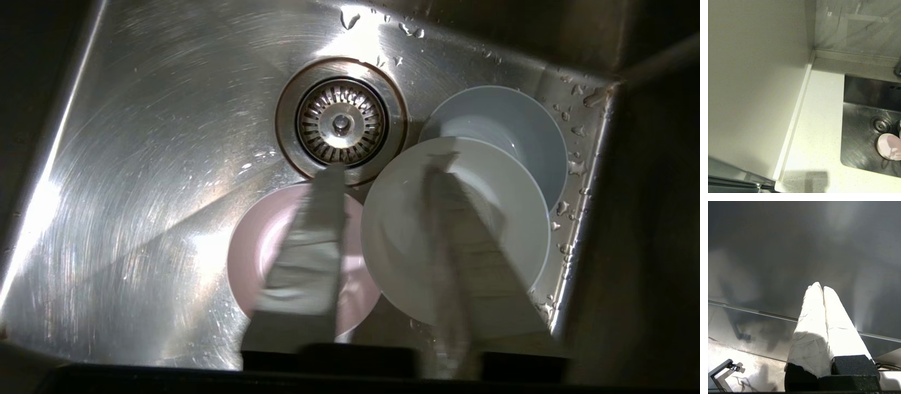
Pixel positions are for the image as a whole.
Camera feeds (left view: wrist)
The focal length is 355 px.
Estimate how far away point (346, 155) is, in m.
0.299
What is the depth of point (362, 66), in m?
0.302
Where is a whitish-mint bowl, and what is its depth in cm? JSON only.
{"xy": [399, 240], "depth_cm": 22.8}
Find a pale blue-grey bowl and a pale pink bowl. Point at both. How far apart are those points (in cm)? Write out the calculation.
Pale blue-grey bowl: at (504, 117), depth: about 29.8 cm
Pale pink bowl: at (246, 257), depth: about 28.9 cm
Offset across the image: about 24.4 cm
Depth offset = 29.8 - 28.9 = 0.9 cm
Straight-line distance = sqrt(offset across the image^2 + depth offset^2) = sqrt(24.4^2 + 0.9^2) = 24.4 cm
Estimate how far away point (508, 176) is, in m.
0.227
